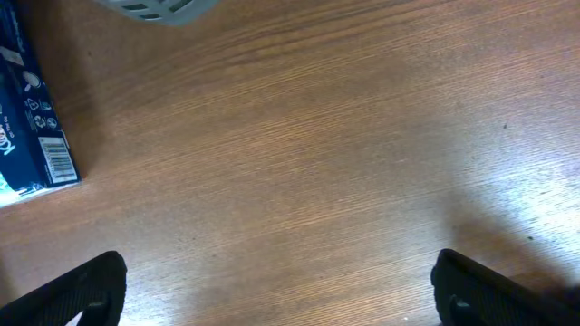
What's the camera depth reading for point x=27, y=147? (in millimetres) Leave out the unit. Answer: 263
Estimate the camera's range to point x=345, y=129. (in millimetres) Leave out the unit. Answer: 297
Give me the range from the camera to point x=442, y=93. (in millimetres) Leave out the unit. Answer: 289
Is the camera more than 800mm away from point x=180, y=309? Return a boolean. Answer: False
